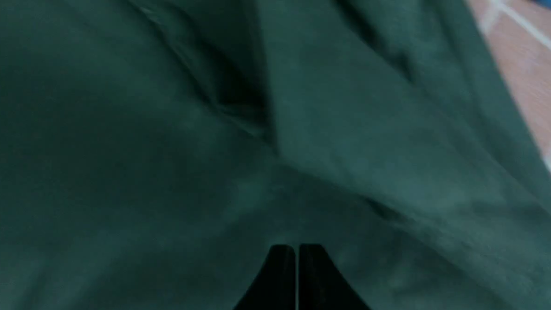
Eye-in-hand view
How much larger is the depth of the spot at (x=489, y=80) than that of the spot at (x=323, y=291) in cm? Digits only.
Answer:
8.9
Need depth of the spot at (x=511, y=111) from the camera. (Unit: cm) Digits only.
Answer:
17.5
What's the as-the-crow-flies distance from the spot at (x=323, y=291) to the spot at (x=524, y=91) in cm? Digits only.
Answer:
14.0
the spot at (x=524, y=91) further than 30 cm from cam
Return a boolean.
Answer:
false
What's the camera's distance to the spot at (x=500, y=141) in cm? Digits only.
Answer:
17.9
